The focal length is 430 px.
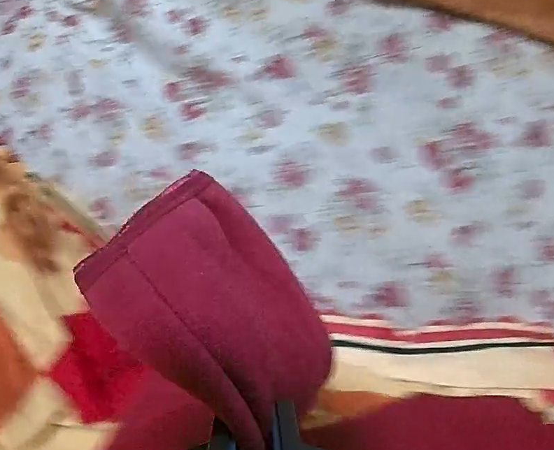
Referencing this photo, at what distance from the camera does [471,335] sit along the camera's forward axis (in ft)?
1.182

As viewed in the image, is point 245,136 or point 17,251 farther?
point 245,136

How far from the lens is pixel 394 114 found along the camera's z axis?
1.237ft

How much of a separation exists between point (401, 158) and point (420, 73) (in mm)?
85

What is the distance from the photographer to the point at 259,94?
1.307ft

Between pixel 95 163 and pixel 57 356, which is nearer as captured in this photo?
pixel 57 356

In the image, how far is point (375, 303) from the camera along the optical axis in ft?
1.228

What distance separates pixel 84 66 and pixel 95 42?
3.0 centimetres

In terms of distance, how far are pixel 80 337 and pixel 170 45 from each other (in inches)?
11.46

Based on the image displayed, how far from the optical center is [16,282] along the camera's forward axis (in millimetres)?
302

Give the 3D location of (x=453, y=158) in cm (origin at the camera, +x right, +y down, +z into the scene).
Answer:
(15.9, -6.4, 36.5)

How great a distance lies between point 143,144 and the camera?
0.397m

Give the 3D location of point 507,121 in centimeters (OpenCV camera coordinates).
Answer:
(21.3, -10.5, 35.5)

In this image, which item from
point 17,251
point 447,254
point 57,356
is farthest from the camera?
point 447,254

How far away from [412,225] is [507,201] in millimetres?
97

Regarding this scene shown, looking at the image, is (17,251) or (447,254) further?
(447,254)

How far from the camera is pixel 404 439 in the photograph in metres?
0.262

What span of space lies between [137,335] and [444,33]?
1.274 feet

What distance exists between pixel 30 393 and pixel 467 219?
38.9cm

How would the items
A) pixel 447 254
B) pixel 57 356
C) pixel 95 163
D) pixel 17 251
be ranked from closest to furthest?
pixel 57 356 < pixel 17 251 < pixel 447 254 < pixel 95 163

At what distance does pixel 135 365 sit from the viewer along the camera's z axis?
31.7 centimetres

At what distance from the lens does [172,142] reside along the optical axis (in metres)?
0.396

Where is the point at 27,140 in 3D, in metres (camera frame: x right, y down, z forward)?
(-0.270, -0.104, 0.413)
